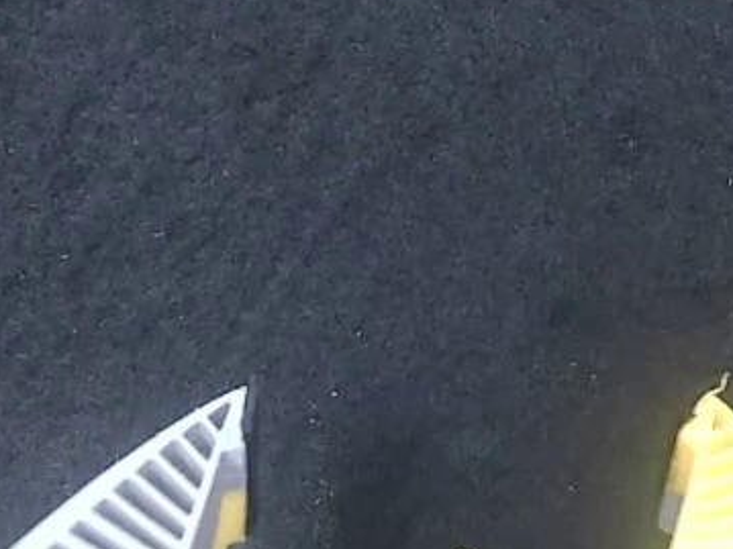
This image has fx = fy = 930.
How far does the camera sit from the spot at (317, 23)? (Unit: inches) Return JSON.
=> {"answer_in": 8.2}
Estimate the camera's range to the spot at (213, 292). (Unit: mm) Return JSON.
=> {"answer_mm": 184}
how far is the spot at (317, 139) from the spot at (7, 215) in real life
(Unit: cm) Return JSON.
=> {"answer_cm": 6.5}
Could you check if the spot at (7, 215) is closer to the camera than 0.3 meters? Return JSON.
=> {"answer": true}
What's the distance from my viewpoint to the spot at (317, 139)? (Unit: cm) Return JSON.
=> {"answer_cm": 19.9}
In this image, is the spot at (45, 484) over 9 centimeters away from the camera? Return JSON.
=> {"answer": true}
